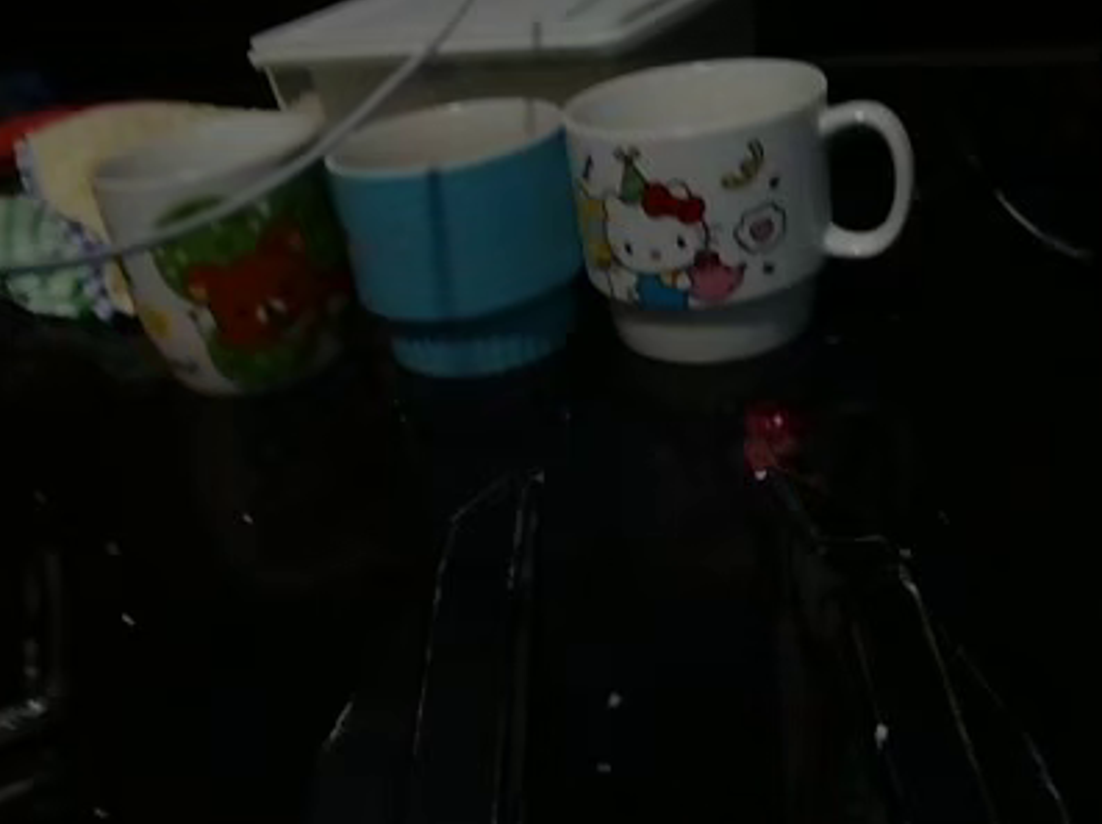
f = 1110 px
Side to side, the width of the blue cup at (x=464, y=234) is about 7.8 cm.
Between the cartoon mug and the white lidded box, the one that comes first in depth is the cartoon mug.
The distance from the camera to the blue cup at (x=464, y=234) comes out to 36.3 cm.
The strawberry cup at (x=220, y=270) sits 38.3 cm from the camera.
